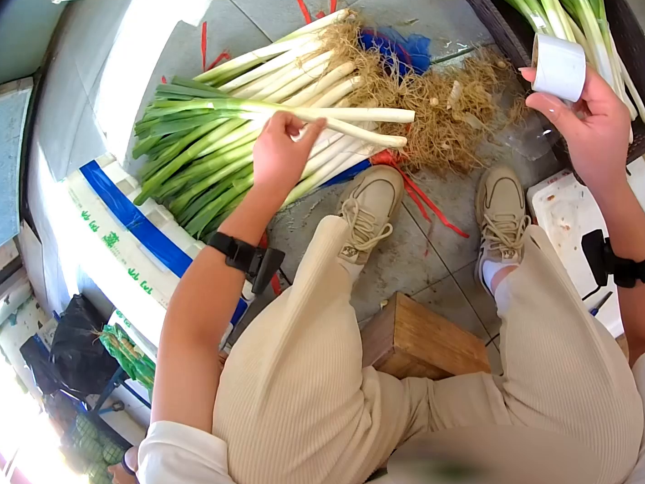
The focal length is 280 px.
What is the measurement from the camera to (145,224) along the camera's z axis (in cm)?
54.9

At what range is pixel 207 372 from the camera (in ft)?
0.834

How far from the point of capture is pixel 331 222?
373mm

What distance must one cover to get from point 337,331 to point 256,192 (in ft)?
0.699

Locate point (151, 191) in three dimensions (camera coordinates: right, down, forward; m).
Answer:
(-0.379, -0.111, 0.527)

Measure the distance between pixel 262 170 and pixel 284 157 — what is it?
3.7cm

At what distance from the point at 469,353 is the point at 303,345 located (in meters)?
0.497

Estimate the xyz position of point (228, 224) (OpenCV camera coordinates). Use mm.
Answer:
(-127, -24, 363)

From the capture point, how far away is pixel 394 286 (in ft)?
2.100

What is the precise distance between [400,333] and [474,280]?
22.7 cm

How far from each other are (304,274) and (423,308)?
42.1cm

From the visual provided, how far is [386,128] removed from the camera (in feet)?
1.499

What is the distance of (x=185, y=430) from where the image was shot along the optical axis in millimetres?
159

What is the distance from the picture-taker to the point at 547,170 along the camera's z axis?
17.05 inches

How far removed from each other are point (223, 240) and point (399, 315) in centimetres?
39.2

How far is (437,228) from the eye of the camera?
552 millimetres

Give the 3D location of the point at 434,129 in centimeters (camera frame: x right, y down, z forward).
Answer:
(19.1, -20.0, 43.4)

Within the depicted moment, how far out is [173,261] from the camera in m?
0.548
